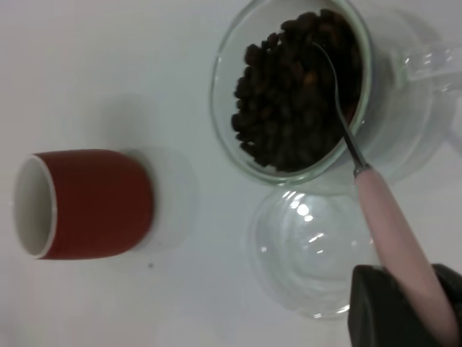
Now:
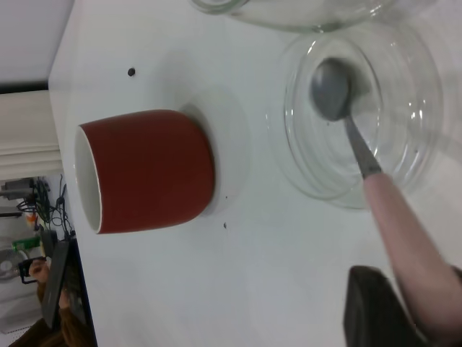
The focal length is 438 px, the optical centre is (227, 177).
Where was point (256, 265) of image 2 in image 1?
[177, 306]
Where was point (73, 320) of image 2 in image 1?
out of view
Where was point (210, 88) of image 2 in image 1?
[165, 147]
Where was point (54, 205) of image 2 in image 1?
out of view
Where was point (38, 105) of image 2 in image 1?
out of view
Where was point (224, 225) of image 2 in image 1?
[150, 265]
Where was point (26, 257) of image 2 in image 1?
out of view
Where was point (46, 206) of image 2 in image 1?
out of view
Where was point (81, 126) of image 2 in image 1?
[39, 159]
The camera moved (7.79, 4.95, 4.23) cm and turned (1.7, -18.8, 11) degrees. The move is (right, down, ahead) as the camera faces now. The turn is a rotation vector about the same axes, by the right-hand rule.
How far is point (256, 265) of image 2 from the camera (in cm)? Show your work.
Match in image 1: (177, 306)
Lens distortion: small
Corrected for the turn = (177, 306) rotated by (-1.7, 18.8, -11) degrees = (350, 317)
Shift in x = 350 - 256 = 94 px
Pixels from centre = 350 - 227 = 123 px
Depth = (focal length · move right - pixels from centre · move ahead) / shift = (438 · 7.79 - 123 · 4.23) / 94 = (3412.02 - 520.29) / 94 = 2891.73 / 94 = 30.8 cm
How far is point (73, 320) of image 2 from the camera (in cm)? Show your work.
Match in image 1: out of view, so can't triangulate
Estimated depth ≈ 161.1 cm
